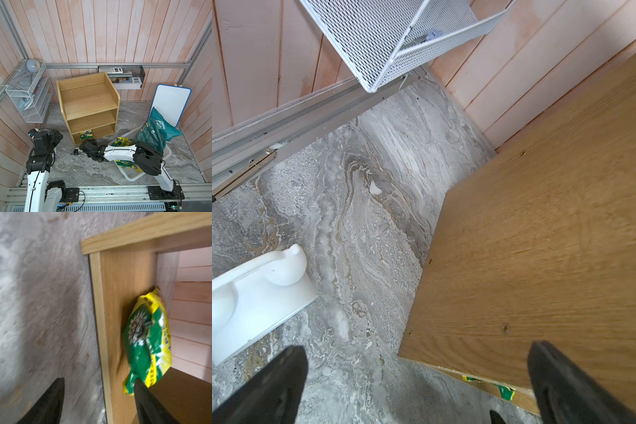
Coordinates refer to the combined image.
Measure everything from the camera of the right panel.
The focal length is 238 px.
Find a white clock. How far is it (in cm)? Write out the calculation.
Position in the image: (242, 305)
Edges: (228, 271), (267, 333)
Size in pixels = √((267 - 228)² + (333 - 271)²) = 73 px
True size ≈ 5.2 cm
Depth = focal length × true size / size in pixels = 238 × 5.2 / 73 = 17.0 cm
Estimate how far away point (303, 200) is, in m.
0.297
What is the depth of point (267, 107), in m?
0.345
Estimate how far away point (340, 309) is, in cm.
27.9
